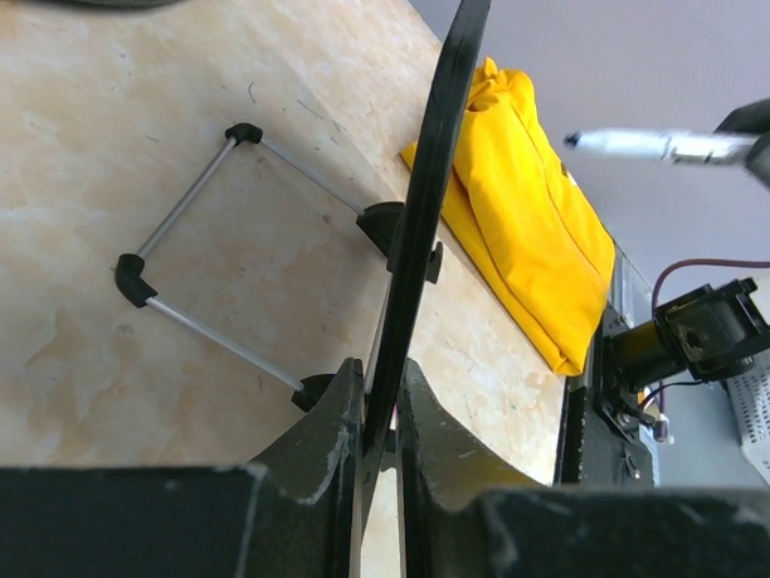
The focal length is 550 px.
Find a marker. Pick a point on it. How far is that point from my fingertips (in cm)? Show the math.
Where the fingertips would meet: pixel (380, 373), depth: about 14.9 cm
Marker: pixel (658, 145), depth: about 16.3 cm
Forward = object depth - fingertip depth = 16.3 - 14.9 = 1.4 cm
Right of the fingertips: about 8.4 cm
Down from the fingertips: about -6.7 cm
Total distance = sqrt(forward^2 + right^2 + down^2) = sqrt(1.4^2 + 8.4^2 + (-6.7)^2) = 10.8 cm
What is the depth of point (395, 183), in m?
0.454
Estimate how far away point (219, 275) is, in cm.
28.1
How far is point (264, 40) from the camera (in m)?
0.411
